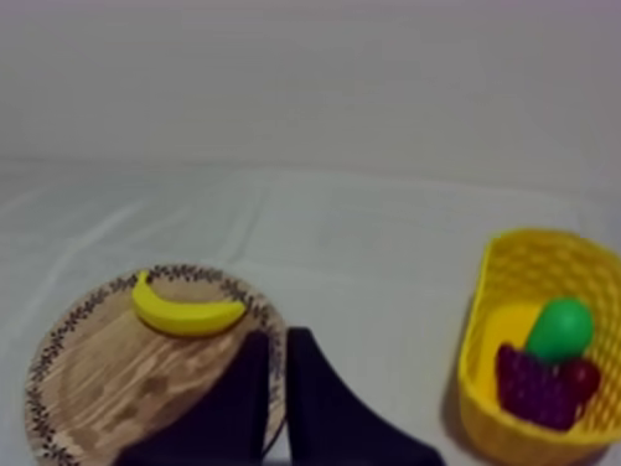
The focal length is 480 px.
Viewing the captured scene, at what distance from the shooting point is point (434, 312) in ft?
1.67

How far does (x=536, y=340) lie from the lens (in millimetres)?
429

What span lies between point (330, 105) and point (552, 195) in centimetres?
34.4

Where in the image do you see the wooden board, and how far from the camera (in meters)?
(102,383), 0.462 meters

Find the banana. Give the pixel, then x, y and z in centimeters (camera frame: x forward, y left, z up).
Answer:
(184, 315), at (48.4, 13.1, -8.6)

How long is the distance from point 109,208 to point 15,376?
0.964 ft

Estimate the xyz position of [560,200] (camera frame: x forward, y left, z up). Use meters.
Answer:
(0.626, -0.360, 0.047)

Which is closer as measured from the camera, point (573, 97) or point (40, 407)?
point (40, 407)

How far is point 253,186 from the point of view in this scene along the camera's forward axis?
685mm

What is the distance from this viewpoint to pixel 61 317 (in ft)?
1.70

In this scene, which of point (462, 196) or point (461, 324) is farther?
point (462, 196)

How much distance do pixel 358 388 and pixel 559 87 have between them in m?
0.45

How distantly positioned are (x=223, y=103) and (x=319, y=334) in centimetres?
36.3

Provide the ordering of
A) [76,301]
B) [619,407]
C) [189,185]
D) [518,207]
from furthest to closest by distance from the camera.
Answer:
[189,185] > [518,207] > [76,301] > [619,407]

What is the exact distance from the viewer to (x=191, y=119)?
27.28 inches

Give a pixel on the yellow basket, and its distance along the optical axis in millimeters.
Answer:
(484, 373), 436 millimeters

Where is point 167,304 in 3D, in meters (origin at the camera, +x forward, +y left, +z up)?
(0.500, 0.153, -0.077)

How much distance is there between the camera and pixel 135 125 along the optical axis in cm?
71.8

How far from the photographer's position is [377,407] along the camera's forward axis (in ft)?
1.41

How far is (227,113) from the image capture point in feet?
2.22
